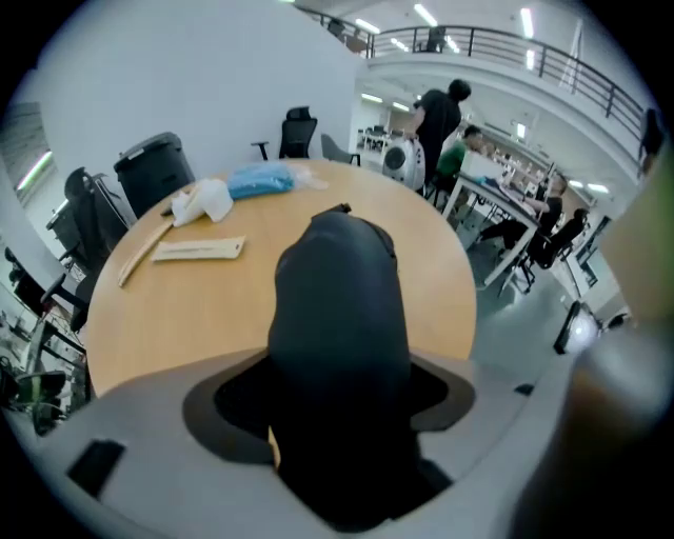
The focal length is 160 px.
how far away is the spot at pixel <397, 153> from the camera in this shot
Give it in cm. The distance from the camera to the spot at pixel <397, 153> is 101.4 cm.
Tell me if the spot at pixel <215, 234> is nearer to the camera than 65 cm. Yes.
Farther one, the spot at pixel <266, 186> or the spot at pixel <277, 138>? Of the pair the spot at pixel <266, 186> and the spot at pixel <277, 138>, the one farther out is the spot at pixel <277, 138>.
When you look at this photo, can you tell me which of the two, the spot at pixel <431, 314> or the spot at pixel <438, 257>, is positioned farther away from the camera that took it? As for the spot at pixel <431, 314> and the spot at pixel <438, 257>, the farther away is the spot at pixel <438, 257>.
Measure how far the spot at pixel <438, 257> and the spot at pixel <431, 314> are from each other. Give it in cm. The vector from the spot at pixel <438, 257> to the spot at pixel <431, 314> has a length of 13.3 cm.
Along the viewing direction, how far away is the spot at pixel <259, 306> in cm? The camera's distance to the spot at pixel <259, 306> comes out to 18.2 cm.
how far apart the spot at pixel <266, 186> and the spot at pixel <277, 138>
Give it in cm. Going straight from the spot at pixel <266, 186> to the spot at pixel <277, 138> covers 197.6 cm.
